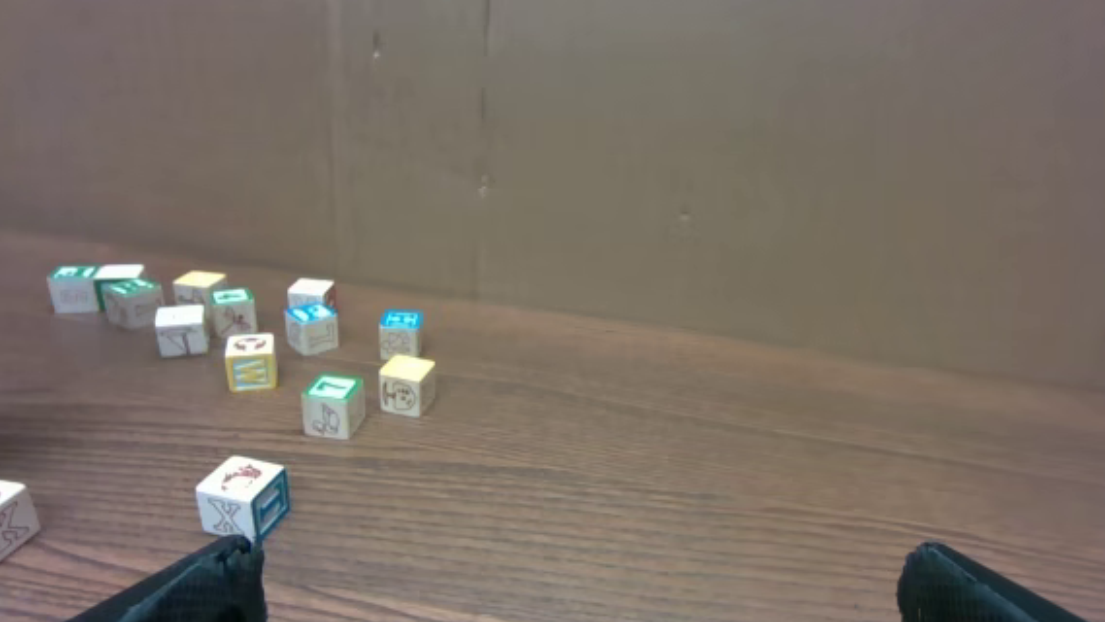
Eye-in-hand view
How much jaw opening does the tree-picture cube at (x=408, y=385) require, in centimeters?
~3.7 centimeters

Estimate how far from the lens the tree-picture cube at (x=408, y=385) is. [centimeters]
~43.3 centimeters

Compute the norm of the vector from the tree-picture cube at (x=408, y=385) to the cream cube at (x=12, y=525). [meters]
~0.209 meters

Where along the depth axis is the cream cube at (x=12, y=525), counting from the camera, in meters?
~0.298 meters

